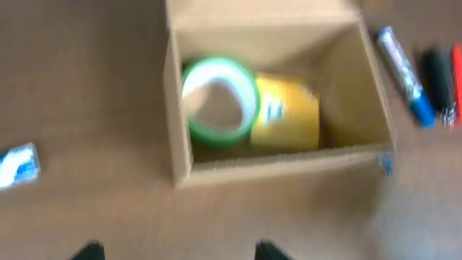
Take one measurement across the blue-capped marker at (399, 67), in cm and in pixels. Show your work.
Actual size ≈ 13.9 cm
Edges: (380, 30), (431, 126)
Apparent size = √((431 - 380)² + (126 - 30)²) = 109 px
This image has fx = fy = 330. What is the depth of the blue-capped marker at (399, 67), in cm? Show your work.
Distance = focal length · actual size / apparent size = 330 · 13.9 / 109 = 42.1 cm
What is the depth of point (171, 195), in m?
0.36
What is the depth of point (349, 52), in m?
0.34
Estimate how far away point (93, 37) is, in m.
0.39
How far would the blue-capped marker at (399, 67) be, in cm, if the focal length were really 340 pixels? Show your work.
Distance = focal length · actual size / apparent size = 340 · 13.9 / 109 = 43.4 cm
